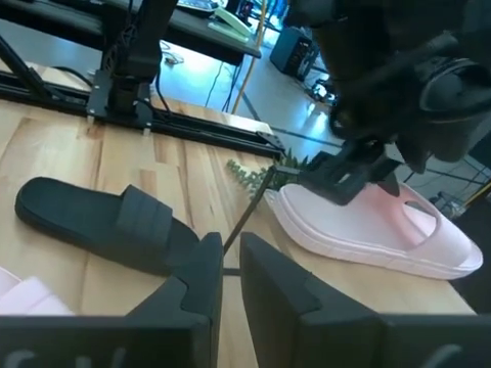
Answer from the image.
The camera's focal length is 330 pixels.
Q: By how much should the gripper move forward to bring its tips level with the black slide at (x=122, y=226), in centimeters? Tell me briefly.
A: 24.4 cm.
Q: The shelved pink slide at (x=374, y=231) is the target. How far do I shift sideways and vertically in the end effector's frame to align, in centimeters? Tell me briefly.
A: Move 16.4 cm right and 10.8 cm down.
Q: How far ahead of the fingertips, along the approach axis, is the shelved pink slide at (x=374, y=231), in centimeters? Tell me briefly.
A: Something like 20.3 cm.
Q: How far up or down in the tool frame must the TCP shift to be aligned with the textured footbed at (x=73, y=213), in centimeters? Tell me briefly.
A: The gripper should go 12.1 cm down.
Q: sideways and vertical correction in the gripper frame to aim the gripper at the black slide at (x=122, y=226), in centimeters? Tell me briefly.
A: Go 10.6 cm left and 12.4 cm down.
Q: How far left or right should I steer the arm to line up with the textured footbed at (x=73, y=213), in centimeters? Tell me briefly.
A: It's 17.4 cm left.
